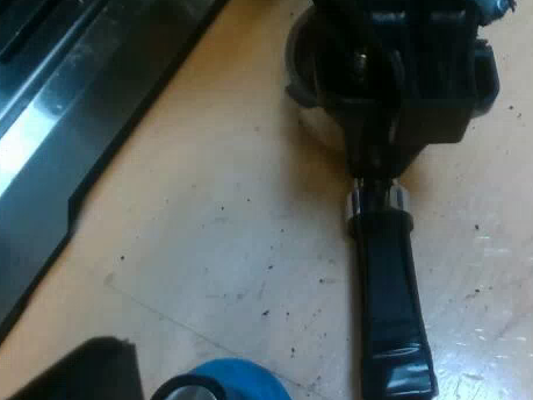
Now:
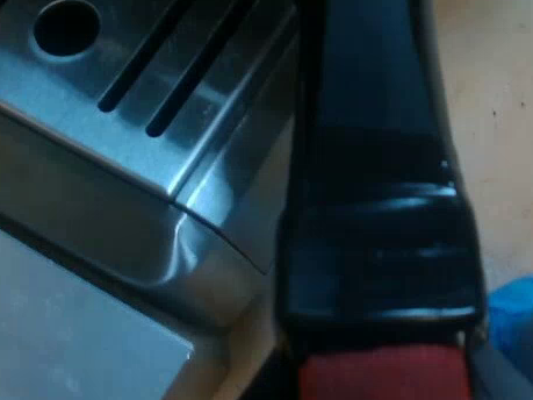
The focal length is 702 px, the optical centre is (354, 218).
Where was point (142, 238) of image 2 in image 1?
out of view
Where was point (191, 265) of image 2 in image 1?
out of view
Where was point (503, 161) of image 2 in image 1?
[224, 250]
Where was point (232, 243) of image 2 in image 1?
out of view
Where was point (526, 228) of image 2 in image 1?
[236, 312]
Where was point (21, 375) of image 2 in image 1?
out of view
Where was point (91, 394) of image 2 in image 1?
out of view
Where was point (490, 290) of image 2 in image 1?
[197, 369]
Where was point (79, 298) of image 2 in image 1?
out of view
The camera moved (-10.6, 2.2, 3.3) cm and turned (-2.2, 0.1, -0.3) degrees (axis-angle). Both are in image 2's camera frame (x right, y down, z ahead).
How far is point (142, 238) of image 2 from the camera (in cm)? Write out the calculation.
In image 1: out of view, so can't triangulate
Estimated depth ≈ 18.6 cm
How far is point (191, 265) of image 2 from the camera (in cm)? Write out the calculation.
In image 1: out of view, so can't triangulate
Estimated depth ≈ 18.7 cm
